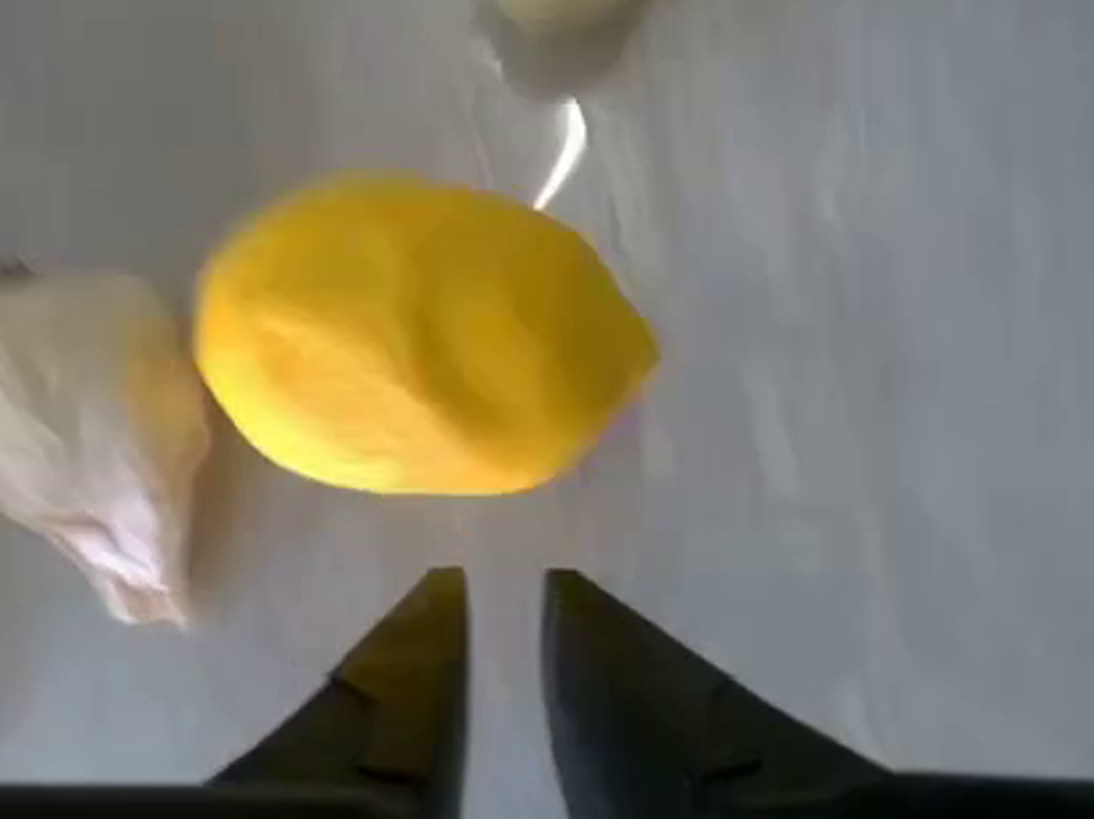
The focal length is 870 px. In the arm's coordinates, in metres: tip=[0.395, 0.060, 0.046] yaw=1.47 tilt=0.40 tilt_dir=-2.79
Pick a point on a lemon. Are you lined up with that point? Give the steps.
Lemon: pixel (425, 337)
Spot straight below the gripper: (537, 571)
Error right in the image ≈ -0.012 m
Error up in the image ≈ 0.036 m
Image right, in the arm's axes = (cos(yaw), sin(yaw)) = (cos(1.47), sin(1.47)) = (0.101, 0.995)
Image up, in the arm's axes = (-sin(yaw), cos(yaw)) = (-0.995, 0.101)
Move = error right * image right + error up * image up = -0.012 * (0.101, 0.995) + 0.036 * (-0.995, 0.101) = (-0.037, -0.008) m
New position = tip + move = (0.395, 0.060) + (-0.037, -0.008) = (0.358, 0.052) m
Length of the move = sqrt((-0.037)^2 + (-0.008)^2) = 0.038 m
Lined up (within 0.02 m)? 0.038 >= 0.02, so no
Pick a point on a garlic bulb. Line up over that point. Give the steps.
Garlic bulb: pixel (68, 436)
Spot straight below the gripper: (537, 571)
Error right in the image ≈ -0.068 m
Error up in the image ≈ 0.023 m
Image right, in the arm's axes = (cos(yaw), sin(yaw)) = (cos(1.47), sin(1.47)) = (0.101, 0.995)
Image up, in the arm's axes = (-sin(yaw), cos(yaw)) = (-0.995, 0.101)
Move = error right * image right + error up * image up = -0.068 * (0.101, 0.995) + 0.023 * (-0.995, 0.101) = (-0.030, -0.065) m
New position = tip + move = (0.395, 0.060) + (-0.030, -0.065) = (0.365, -0.005) m
Length of the move = sqrt((-0.030)^2 + (-0.065)^2) = 0.072 m
Already lined up (within 0.02 m)? 0.072 >= 0.02, so no
